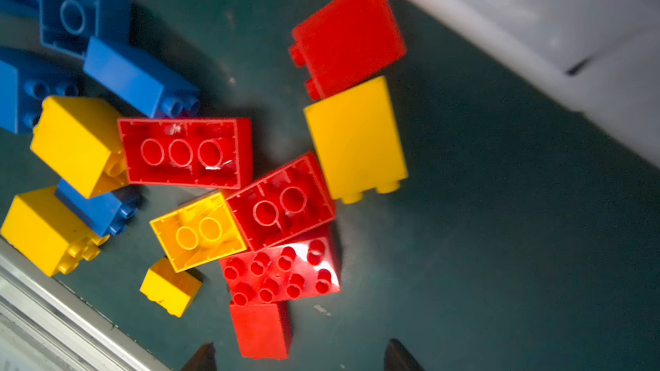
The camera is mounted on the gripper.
Report the depth value at the blue lego seen at (4, 79). (Unit: cm) Digits only. -> 13.3
Estimate the camera's range to the yellow lego seen at (352, 120). (Unit: cm) Digits only. -> 10.9
How wide is the yellow lego seen at (352, 120) where the fingers would close on it? (Unit: cm) Digits only. -> 3.3
How much distance separates the camera from the red lego seen at (349, 41)? (Unit: cm) Digits only. -> 11.5
